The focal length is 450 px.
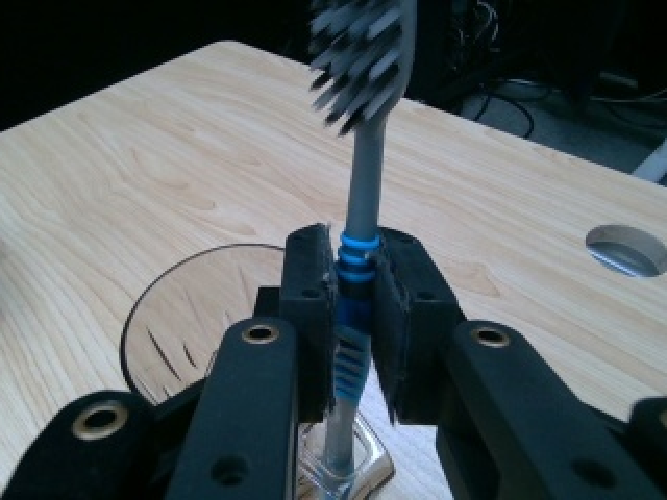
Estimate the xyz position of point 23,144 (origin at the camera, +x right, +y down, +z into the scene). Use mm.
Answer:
(-317, -108, 447)

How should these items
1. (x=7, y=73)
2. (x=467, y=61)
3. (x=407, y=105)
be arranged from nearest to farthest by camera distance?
(x=407, y=105)
(x=7, y=73)
(x=467, y=61)

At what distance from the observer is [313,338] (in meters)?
0.08

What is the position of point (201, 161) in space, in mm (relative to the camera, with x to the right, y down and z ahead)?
(-121, -81, 409)

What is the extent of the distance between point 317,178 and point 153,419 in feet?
1.10

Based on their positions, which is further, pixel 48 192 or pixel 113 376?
pixel 48 192

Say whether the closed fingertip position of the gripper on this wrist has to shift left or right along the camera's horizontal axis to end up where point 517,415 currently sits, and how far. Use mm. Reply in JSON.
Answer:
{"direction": "right", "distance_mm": 19}

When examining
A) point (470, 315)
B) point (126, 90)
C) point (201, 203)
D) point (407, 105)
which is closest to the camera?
point (470, 315)

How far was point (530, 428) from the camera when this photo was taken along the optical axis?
0.06 m

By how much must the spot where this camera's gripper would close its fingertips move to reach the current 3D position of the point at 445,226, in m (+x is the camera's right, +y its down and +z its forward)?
(0.078, -0.024, 0.222)

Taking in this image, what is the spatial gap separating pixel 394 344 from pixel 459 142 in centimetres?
36.4

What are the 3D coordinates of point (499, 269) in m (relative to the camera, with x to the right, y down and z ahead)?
(0.109, 0.013, 0.304)

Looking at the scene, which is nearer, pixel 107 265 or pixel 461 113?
pixel 107 265

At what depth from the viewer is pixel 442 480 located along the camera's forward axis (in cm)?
21.1

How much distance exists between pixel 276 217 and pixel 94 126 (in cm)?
26.1

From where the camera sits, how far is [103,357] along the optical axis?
266 millimetres

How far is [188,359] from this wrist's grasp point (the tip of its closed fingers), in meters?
0.12

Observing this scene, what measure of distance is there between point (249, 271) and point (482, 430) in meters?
0.14

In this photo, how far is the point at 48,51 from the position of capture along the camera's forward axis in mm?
704

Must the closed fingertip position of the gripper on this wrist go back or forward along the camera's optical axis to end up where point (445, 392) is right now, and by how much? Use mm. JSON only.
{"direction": "back", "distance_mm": 35}

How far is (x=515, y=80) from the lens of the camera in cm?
186.7

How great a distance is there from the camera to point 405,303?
7.8cm

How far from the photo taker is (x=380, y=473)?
137 mm

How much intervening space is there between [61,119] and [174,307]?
1.357ft

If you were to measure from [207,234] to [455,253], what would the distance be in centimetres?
18.1

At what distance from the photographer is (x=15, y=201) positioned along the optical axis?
1.251 feet

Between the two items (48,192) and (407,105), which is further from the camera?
(407,105)
